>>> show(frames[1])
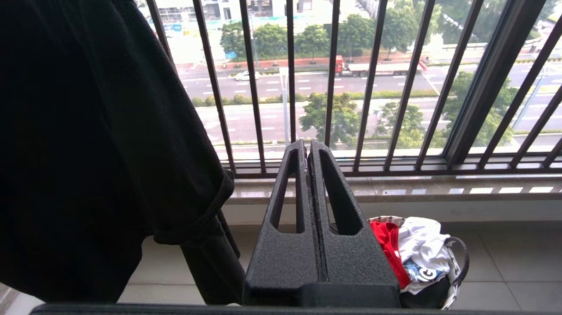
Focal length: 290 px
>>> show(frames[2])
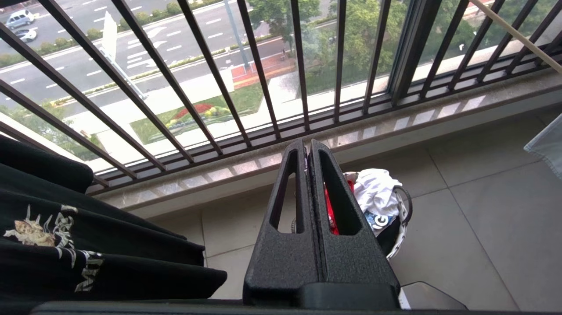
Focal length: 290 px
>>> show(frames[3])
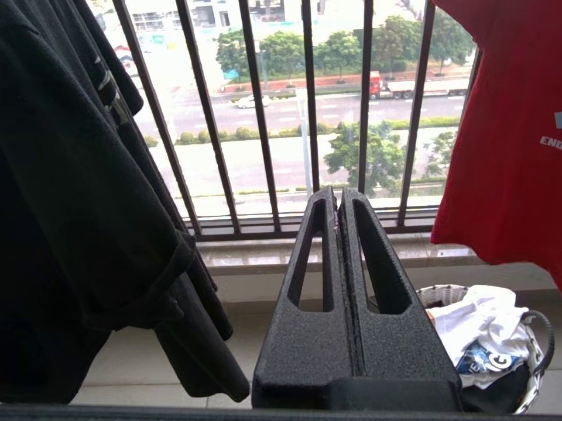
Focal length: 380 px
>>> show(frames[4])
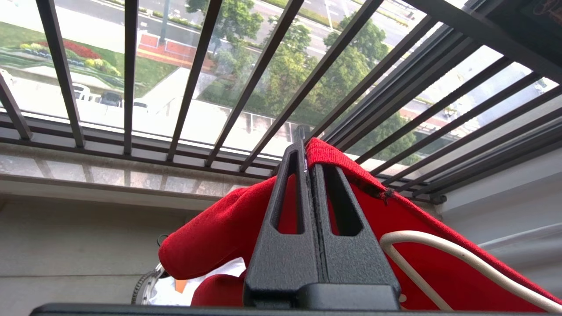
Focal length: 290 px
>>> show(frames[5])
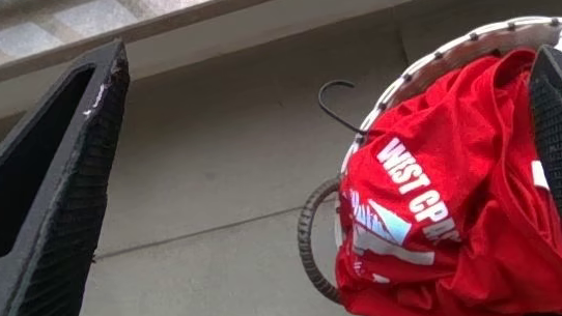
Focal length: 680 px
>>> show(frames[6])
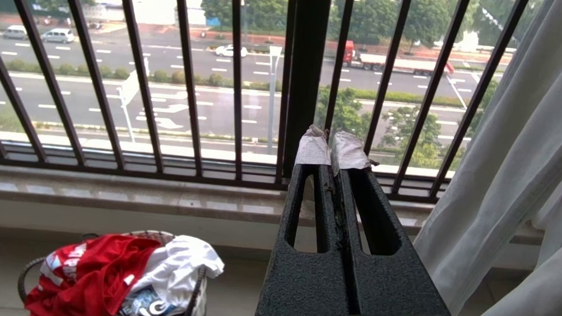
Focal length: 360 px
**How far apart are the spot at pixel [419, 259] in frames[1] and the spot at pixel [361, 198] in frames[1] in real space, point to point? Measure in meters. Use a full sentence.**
Measured point to point, the spot at pixel [419, 259] in frames[1] and the spot at pixel [361, 198] in frames[1] are 0.44 metres apart.

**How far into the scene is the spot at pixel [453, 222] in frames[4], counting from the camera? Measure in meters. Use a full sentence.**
The camera is separated from the spot at pixel [453, 222] in frames[4] by 1.44 metres.

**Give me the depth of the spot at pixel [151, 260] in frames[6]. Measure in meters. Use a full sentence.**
The spot at pixel [151, 260] in frames[6] appears at a camera distance of 0.88 metres.

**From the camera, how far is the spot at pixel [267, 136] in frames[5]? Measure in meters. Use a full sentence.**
The distance between the lens and the spot at pixel [267, 136] in frames[5] is 1.13 metres.

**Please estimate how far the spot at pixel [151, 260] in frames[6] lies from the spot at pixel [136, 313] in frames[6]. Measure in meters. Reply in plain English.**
Straight-line distance, the spot at pixel [151, 260] in frames[6] to the spot at pixel [136, 313] in frames[6]: 0.13 metres.

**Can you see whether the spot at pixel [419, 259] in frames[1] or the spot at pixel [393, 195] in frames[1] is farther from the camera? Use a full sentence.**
Between the spot at pixel [393, 195] in frames[1] and the spot at pixel [419, 259] in frames[1], the one that lies farther from the camera is the spot at pixel [393, 195] in frames[1].

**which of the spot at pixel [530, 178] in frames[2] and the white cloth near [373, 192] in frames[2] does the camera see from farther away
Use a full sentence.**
In terms of distance to the camera, between the spot at pixel [530, 178] in frames[2] and the white cloth near [373, 192] in frames[2] the larger belongs to the spot at pixel [530, 178] in frames[2].

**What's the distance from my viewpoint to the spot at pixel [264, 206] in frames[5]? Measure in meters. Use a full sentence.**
The depth of the spot at pixel [264, 206] in frames[5] is 1.13 metres.

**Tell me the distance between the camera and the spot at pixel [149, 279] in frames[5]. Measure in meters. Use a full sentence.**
The image puts the spot at pixel [149, 279] in frames[5] at a depth of 1.14 metres.

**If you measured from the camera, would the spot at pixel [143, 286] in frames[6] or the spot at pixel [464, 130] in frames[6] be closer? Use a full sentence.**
Weighing the spot at pixel [143, 286] in frames[6] against the spot at pixel [464, 130] in frames[6] for camera distance, the nearer is the spot at pixel [143, 286] in frames[6].

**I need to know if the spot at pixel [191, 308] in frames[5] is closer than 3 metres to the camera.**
yep

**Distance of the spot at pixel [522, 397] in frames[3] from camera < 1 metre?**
yep

